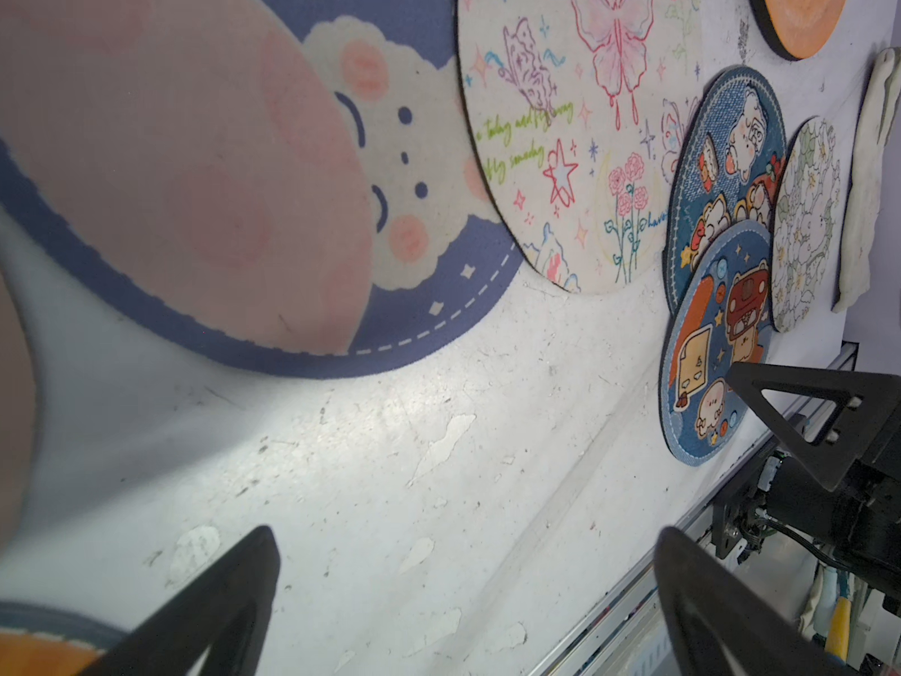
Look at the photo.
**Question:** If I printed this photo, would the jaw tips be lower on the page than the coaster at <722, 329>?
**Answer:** Yep.

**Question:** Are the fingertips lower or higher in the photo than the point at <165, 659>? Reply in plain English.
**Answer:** The fingertips are higher in the photo.

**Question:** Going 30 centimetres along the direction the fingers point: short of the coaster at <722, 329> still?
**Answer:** nope

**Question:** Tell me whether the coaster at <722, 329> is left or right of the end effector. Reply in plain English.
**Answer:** I'm going with right.

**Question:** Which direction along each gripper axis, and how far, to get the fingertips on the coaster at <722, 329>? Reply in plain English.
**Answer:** It's 18.9 centimetres right, 4.0 centimetres down and 19.6 centimetres forward in the gripper's frame.

